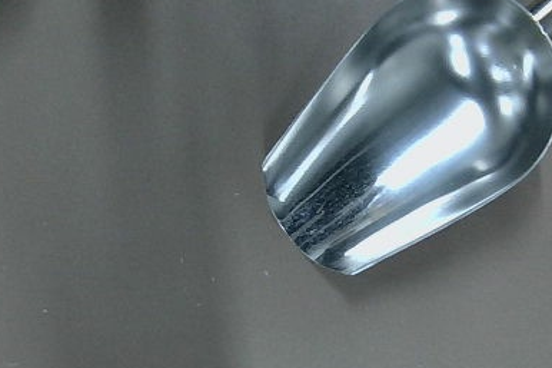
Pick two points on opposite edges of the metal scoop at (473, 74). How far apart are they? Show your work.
Physical size ≈ 9.2 cm
Edges: (405, 0), (545, 151)
Size in the image = √((545 − 405)² + (151 − 0)²) = 206 px
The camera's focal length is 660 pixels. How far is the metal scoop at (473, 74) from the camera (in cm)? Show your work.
Distance from the camera = focal length × physical size ÷ size in the image = 660 × 9.2 ÷ 206 = 29.5 cm
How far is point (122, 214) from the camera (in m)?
0.336
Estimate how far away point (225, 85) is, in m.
0.334
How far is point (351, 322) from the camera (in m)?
0.335
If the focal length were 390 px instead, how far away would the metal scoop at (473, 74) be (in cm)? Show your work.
Distance from the camera = focal length × physical size ÷ size in the image = 390 × 9.2 ÷ 206 = 17.4 cm
